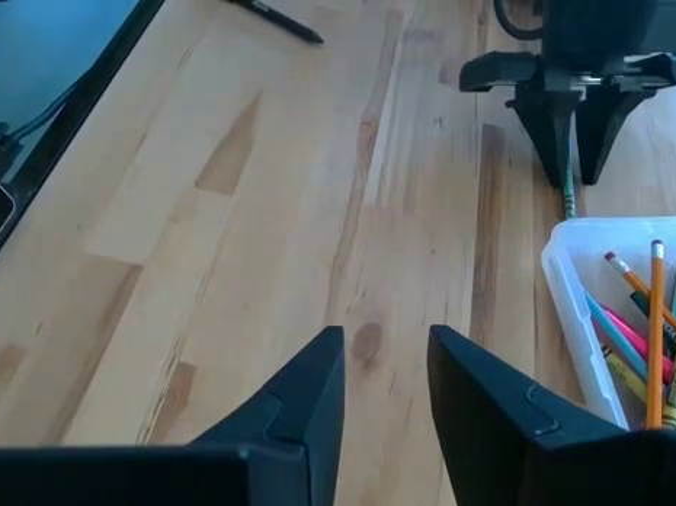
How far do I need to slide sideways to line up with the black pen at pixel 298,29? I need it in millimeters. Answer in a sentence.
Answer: The side-to-side move that centers the gripper on the black pen at pixel 298,29 is 52 millimeters left.
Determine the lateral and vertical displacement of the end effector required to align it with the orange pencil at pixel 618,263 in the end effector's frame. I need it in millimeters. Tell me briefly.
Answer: Move 189 millimeters right and 64 millimeters down.
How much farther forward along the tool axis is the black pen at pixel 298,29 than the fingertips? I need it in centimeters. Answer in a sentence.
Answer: The black pen at pixel 298,29 lies ahead of the gripper tips, along the gripper axis, by 39.1 centimeters.
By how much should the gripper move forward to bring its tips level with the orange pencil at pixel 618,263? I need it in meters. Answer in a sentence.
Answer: Ignoring sideways offset, the orange pencil at pixel 618,263 is ahead of the fingertips along the tool axis by 0.222 meters.
